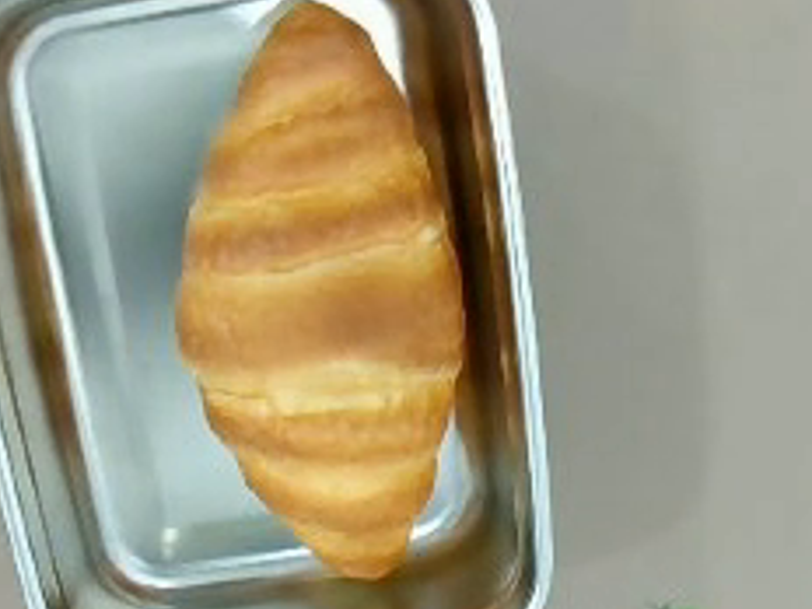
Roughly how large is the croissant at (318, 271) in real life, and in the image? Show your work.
Actual size ~ 13.8 cm
Edge pixels: (318, 5), (318, 554)
Apparent size = 554 - 5 = 549 px
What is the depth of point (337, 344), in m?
0.289
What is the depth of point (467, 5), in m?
0.264
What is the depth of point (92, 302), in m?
0.336
